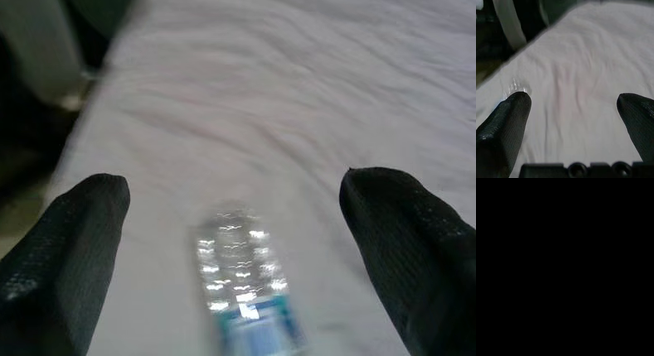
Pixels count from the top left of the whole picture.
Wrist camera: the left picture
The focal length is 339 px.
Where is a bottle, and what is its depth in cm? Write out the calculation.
Pixel: (248, 290)
Endpoints: (204, 299), (283, 277)
Apparent size = sqrt((283 - 204)^2 + (299 - 277)^2) = 82 px
Physical size ≈ 6.2 cm
Distance = focal length * physical size / apparent size = 339 * 6.2 / 82 = 25.6 cm
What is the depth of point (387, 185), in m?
0.081
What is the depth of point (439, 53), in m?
0.419
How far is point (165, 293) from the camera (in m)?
0.261
